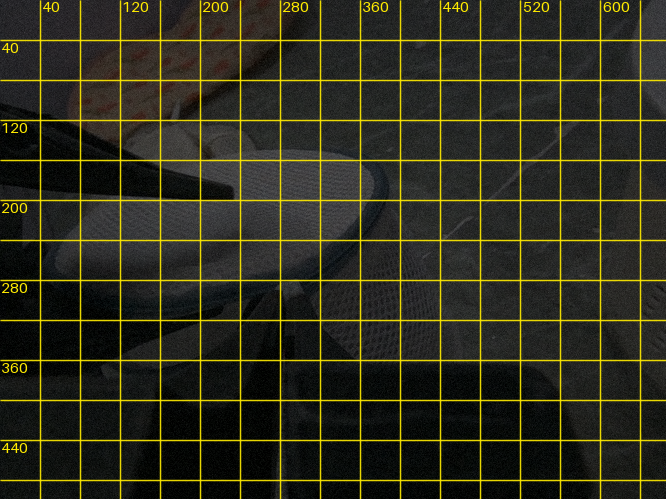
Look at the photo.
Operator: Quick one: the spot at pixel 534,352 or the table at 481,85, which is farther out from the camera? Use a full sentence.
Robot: Depth comparison of the table at 481,85 and the spot at pixel 534,352: the farther is the table at 481,85.
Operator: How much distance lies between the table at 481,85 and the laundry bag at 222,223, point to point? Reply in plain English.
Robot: Straight-line distance, the table at 481,85 to the laundry bag at 222,223: 312 millimetres.
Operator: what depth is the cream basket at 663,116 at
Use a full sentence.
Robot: Along the camera's viewing axis, the cream basket at 663,116 is 120 millimetres out.
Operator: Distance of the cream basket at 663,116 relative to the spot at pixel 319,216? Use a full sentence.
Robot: Measured point to point, the spot at pixel 319,216 and the cream basket at 663,116 are 113 millimetres apart.
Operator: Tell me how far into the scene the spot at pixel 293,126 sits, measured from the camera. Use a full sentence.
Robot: Judging by eye, the spot at pixel 293,126 is 460 millimetres from the camera.
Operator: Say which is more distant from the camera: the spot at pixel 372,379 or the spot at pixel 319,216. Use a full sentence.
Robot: In this photo, of the spot at pixel 372,379 and the spot at pixel 319,216, the more distant one is the spot at pixel 319,216.
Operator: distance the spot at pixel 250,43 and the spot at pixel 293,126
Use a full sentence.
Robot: The real-world distance between the spot at pixel 250,43 and the spot at pixel 293,126 is approximately 130 millimetres.
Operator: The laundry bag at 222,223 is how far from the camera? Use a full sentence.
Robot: The distance from the camera to the laundry bag at 222,223 is 187 millimetres.
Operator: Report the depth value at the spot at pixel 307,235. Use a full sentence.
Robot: The spot at pixel 307,235 lies at roughly 174 millimetres from the camera.
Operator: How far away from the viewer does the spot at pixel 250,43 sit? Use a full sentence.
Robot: The distance between the lens and the spot at pixel 250,43 is 505 millimetres.
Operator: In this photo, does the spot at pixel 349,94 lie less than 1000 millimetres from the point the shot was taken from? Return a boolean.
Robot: True
